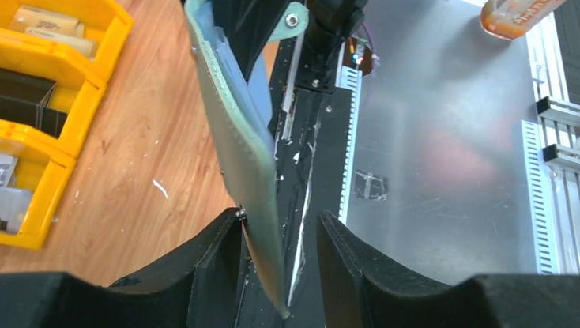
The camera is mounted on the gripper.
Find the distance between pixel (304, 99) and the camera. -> 58.0 cm.
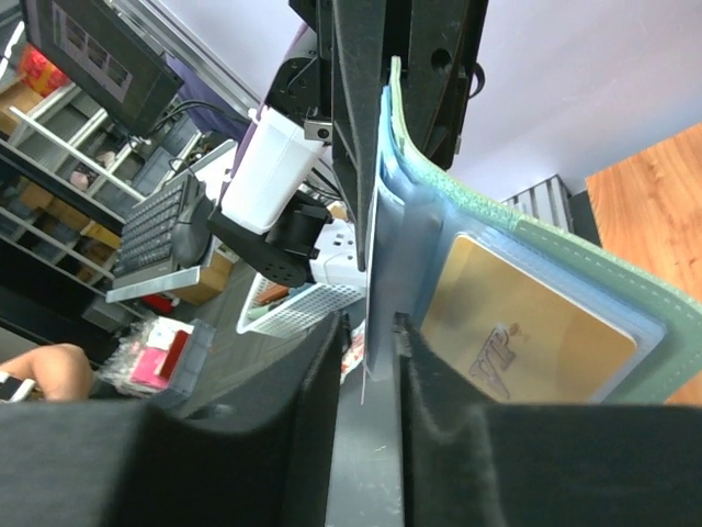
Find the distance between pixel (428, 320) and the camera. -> 15.5 cm.
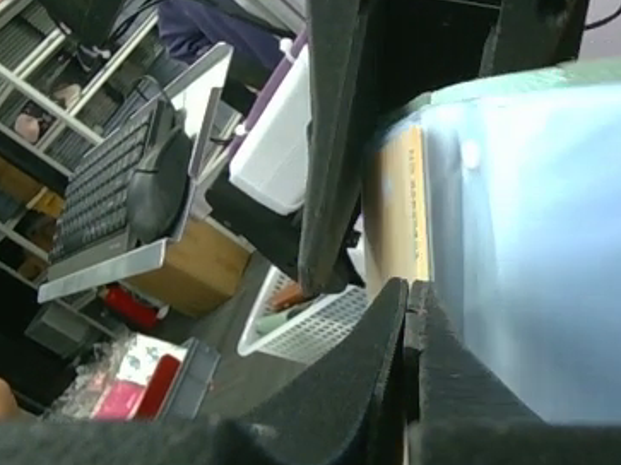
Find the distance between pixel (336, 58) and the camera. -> 18.2 cm.
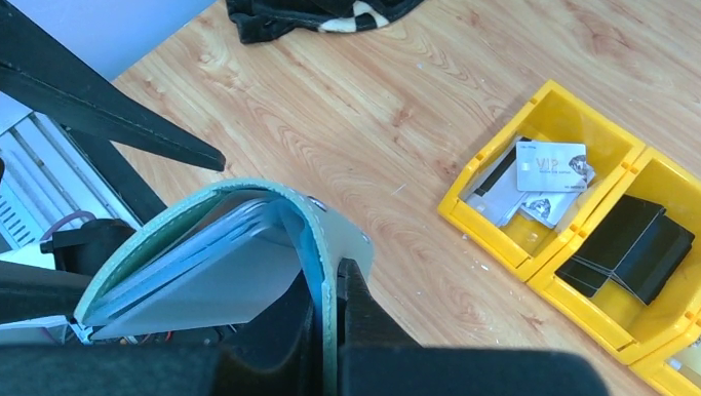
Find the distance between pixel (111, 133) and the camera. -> 15.1 cm.
